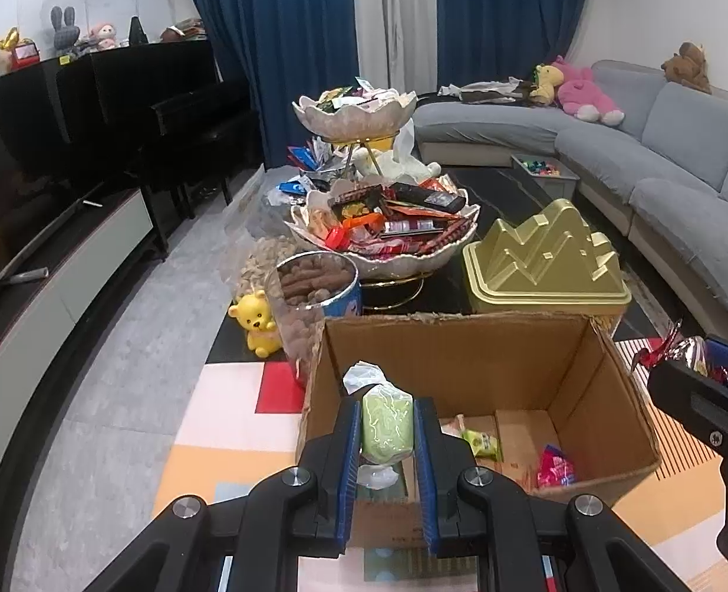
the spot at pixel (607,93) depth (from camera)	171.3 centimeters
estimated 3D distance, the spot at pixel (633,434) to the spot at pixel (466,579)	18.5 centimeters
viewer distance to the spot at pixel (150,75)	145.5 centimeters
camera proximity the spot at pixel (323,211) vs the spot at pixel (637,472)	the spot at pixel (637,472)
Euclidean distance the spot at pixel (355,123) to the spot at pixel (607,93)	230.6 centimeters
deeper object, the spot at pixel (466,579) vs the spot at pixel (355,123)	the spot at pixel (355,123)
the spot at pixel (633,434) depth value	19.0 centimeters
